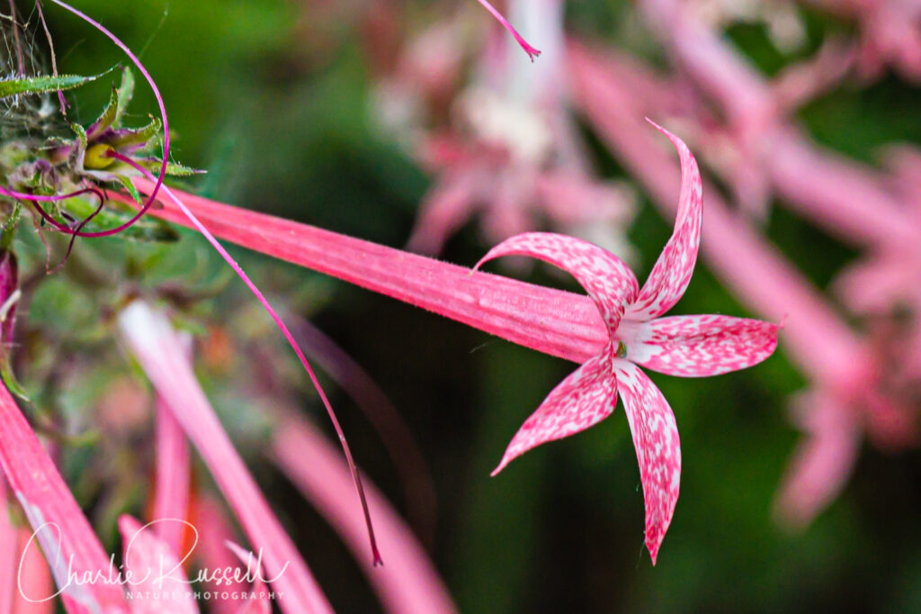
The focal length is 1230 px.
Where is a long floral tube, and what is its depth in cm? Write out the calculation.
Location: (413, 279)
Edge pixels: (140, 187), (604, 338)
Size in pixels = sqrt((604 - 140)^2 + (338 - 187)^2) = 488 px
Actual size ≈ 2.9 cm
Depth = focal length * actual size / size in pixels = 1230 * 2.9 / 488 = 7.3 cm
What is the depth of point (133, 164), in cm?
7.0
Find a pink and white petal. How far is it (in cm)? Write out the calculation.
Location: (651, 450)
Edge pixels: (639, 367), (655, 563)
Size in pixels = sqrt((655 - 639)^2 + (563 - 367)^2) = 197 px
Actual size ≈ 1.1 cm
Depth = focal length * actual size / size in pixels = 1230 * 1.1 / 197 = 6.9 cm
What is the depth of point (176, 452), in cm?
9.4
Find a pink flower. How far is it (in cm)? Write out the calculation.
Location: (639, 349)
Edge pixels: (654, 124), (654, 564)
Size in pixels = 564 - 124 = 440 px
Actual size ≈ 2.5 cm
Depth = focal length * actual size / size in pixels = 1230 * 2.5 / 440 = 7.0 cm
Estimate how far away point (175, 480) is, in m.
0.092
